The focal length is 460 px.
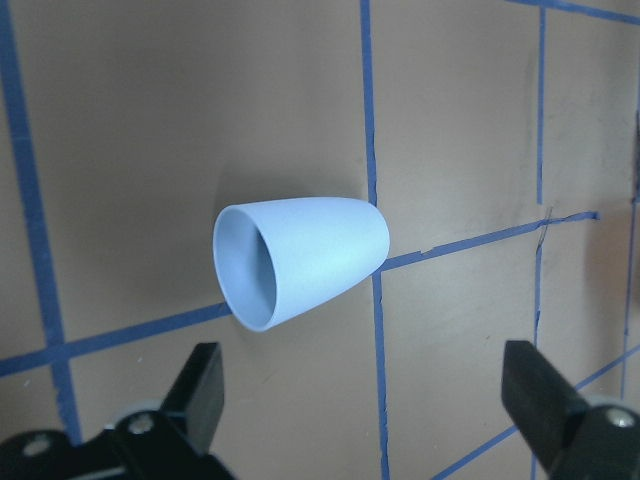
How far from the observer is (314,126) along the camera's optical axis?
13.05 inches

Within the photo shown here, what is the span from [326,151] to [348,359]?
165 millimetres

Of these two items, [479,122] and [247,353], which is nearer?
[247,353]

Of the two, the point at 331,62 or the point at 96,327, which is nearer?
the point at 96,327

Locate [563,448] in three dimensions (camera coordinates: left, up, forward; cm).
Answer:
(-5.4, -4.8, 10.5)

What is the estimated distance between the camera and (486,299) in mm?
482

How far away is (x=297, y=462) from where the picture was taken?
344mm

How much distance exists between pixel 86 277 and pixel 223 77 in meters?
0.143

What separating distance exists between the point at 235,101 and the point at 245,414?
0.208 meters

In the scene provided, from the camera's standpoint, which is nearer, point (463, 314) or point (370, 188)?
point (370, 188)

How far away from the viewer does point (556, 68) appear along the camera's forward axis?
1.790 ft

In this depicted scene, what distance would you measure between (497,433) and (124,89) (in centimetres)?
49.1

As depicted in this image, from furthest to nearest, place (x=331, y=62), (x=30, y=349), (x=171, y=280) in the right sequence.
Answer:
(x=331, y=62) → (x=171, y=280) → (x=30, y=349)

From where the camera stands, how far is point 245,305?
285 mm

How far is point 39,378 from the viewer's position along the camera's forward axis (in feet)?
0.786

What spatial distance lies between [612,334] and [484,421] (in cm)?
31.5

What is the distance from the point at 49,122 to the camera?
0.765 feet

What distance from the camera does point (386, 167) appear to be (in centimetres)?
38.8

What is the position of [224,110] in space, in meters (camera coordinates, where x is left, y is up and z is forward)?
(0.063, 0.081, 0.290)

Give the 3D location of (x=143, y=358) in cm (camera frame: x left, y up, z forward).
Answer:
(10.6, -7.0, 27.1)

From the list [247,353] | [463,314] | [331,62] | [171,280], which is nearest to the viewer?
[171,280]

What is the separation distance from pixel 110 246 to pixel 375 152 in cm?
21.2

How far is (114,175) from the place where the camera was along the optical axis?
0.254 metres
